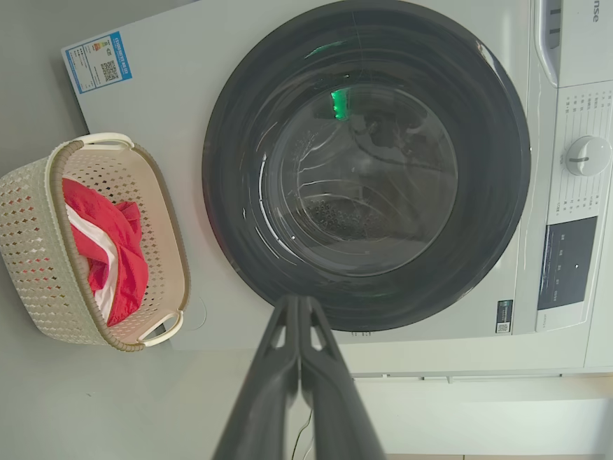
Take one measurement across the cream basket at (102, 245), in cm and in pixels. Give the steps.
Physical span ≈ 22.6 cm
Endpoints: (11, 276), (174, 222)
Span in the image = √((174 - 11)² + (276 - 222)²) = 172 px
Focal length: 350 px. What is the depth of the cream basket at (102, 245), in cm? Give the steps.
Distance from the camera = focal length × physical span / span in the image = 350 × 22.6 / 172 = 46.0 cm
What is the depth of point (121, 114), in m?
0.521
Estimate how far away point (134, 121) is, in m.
0.521
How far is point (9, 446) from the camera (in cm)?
39.6
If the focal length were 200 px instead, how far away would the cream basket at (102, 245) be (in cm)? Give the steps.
Distance from the camera = focal length × physical span / span in the image = 200 × 22.6 / 172 = 26.3 cm
